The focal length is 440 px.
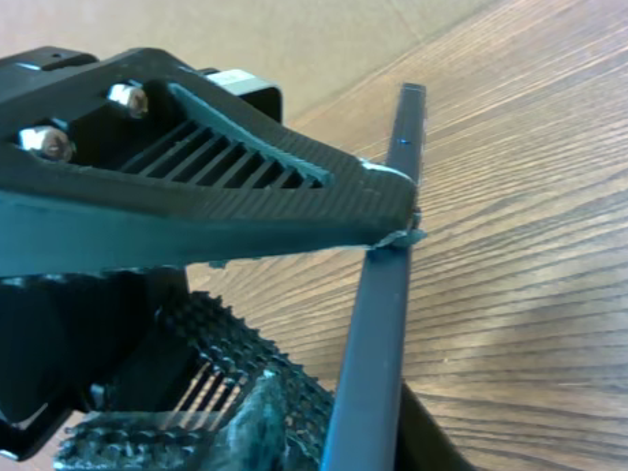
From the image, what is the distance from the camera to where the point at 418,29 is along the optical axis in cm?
47.4

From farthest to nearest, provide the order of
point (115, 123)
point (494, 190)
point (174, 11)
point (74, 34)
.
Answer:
point (74, 34) → point (174, 11) → point (494, 190) → point (115, 123)

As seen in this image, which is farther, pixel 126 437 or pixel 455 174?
pixel 455 174

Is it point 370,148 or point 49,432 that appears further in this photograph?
point 370,148

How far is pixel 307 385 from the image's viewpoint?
131 millimetres

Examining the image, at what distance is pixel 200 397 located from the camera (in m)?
0.136

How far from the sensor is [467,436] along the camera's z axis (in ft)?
0.716

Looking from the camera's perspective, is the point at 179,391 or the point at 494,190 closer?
the point at 179,391

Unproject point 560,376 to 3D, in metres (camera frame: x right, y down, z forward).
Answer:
(0.116, 0.066, 0.202)

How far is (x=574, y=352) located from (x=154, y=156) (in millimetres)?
205

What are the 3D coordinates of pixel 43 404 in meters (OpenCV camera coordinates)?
(-0.068, 0.043, 0.115)

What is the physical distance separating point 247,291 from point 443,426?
10.54 inches

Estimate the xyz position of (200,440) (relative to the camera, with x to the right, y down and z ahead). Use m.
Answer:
(-0.030, 0.054, 0.118)

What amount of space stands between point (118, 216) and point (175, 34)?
59.1 cm

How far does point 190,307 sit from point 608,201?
0.723 ft

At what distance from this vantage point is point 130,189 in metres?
0.070

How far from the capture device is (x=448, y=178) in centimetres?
33.2

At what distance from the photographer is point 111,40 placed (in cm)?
61.7

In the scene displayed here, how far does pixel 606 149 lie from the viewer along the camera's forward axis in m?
0.248

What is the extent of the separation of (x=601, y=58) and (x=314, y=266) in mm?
267

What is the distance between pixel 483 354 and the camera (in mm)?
236

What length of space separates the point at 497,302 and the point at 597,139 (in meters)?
0.117

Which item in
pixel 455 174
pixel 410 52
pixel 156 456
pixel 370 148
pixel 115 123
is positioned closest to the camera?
pixel 115 123
